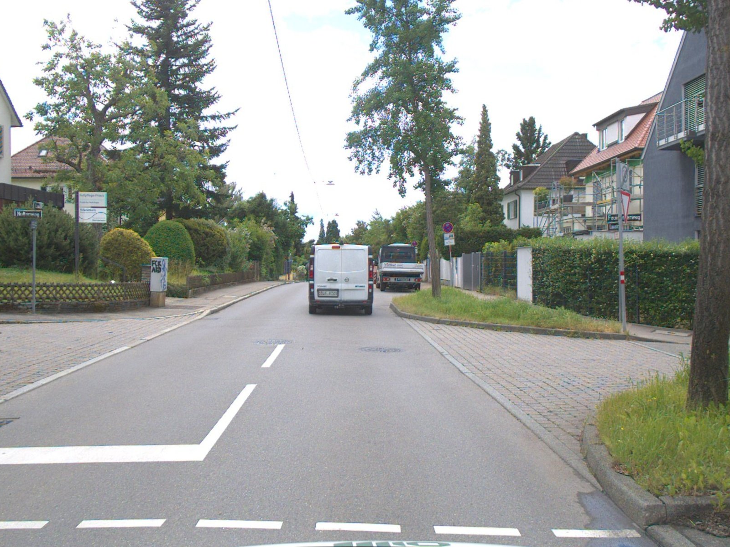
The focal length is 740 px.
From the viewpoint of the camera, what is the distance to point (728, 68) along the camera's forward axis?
6225mm

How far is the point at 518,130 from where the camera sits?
232 feet

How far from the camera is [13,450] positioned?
6023mm

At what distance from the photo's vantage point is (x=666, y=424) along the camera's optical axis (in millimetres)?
5451

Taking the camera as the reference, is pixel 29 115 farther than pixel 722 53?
Yes

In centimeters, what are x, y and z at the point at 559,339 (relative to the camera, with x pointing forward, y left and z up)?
(1509, -395, -129)

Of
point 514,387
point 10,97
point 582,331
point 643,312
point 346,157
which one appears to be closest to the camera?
point 514,387

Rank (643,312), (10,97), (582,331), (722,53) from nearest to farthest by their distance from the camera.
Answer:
(722,53), (582,331), (643,312), (10,97)

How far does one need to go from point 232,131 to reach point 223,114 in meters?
1.22

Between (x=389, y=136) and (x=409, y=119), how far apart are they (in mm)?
858

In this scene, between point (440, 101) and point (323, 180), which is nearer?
point (440, 101)

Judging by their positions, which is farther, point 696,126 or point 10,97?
point 10,97

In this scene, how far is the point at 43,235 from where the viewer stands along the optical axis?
70.4 feet

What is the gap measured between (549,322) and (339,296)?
5991 millimetres

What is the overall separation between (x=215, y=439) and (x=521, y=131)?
6840 centimetres

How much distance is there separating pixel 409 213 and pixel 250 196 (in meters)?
15.3

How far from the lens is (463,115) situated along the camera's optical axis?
22.7 meters

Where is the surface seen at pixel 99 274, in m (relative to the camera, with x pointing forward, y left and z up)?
(23.17, 8.41, -0.04)

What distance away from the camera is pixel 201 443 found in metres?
5.97

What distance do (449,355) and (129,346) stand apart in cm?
564

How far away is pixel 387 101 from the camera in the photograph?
2129cm

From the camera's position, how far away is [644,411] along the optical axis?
20.1 feet

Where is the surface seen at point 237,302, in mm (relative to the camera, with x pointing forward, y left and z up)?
(26324, 4551, -1010)
